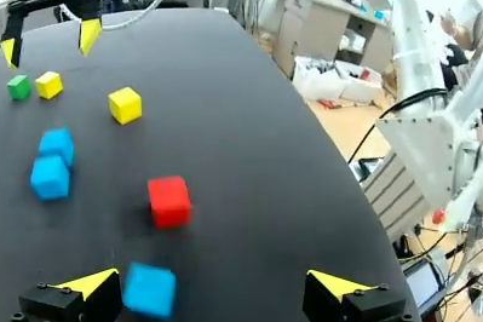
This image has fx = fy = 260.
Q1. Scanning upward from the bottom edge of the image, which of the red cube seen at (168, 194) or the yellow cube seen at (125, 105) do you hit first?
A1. the red cube

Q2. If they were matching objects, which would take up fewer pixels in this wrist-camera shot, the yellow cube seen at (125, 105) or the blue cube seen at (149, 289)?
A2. the yellow cube

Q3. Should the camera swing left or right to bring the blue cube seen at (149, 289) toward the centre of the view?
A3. left

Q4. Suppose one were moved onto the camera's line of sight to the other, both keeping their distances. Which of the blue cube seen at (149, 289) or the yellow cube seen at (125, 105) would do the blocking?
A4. the blue cube

